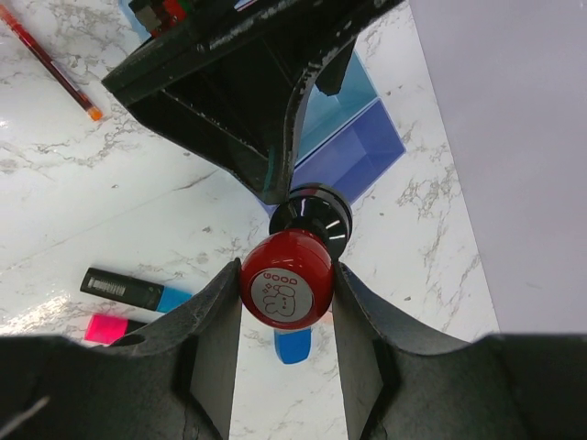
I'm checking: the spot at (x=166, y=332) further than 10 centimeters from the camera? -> no
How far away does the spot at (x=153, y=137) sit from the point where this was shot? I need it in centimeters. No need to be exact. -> 37 centimeters
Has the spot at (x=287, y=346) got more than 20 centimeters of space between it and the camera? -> yes
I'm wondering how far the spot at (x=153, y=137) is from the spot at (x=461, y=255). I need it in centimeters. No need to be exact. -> 51 centimeters
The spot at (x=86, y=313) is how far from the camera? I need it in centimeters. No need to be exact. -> 35 centimeters
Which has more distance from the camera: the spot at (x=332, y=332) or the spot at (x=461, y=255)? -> the spot at (x=461, y=255)
